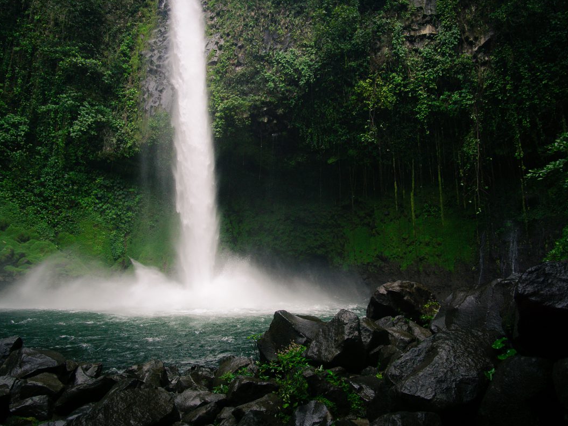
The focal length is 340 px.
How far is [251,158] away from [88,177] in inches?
317

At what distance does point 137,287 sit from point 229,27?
1269 cm

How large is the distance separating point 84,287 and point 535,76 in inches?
705

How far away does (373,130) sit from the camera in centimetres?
1324

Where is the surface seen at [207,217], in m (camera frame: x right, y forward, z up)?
(-3.55, 15.87, -0.20)

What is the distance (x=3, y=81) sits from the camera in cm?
1641

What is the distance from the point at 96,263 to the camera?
15202 millimetres

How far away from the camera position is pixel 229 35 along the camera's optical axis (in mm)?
16114

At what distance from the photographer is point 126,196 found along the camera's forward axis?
1712 centimetres

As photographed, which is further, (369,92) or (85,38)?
(85,38)

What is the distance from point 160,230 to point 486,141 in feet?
48.0

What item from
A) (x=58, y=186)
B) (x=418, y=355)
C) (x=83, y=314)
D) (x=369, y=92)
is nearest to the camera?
(x=418, y=355)

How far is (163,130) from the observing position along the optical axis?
52.5 feet

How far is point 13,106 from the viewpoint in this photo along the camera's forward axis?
53.6 feet

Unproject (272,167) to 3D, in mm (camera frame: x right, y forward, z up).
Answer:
(-532, 16096, 2143)

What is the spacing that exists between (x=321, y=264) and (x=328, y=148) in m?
5.44

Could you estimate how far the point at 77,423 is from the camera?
3468mm

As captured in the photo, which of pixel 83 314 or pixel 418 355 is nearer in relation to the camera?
pixel 418 355

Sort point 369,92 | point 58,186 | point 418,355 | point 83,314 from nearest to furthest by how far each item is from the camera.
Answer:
point 418,355, point 83,314, point 369,92, point 58,186

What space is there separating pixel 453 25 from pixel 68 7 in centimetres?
1814

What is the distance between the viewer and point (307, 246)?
16.1 meters

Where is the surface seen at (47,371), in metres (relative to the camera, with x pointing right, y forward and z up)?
(-3.50, 5.11, -2.34)

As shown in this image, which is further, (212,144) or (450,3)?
(212,144)
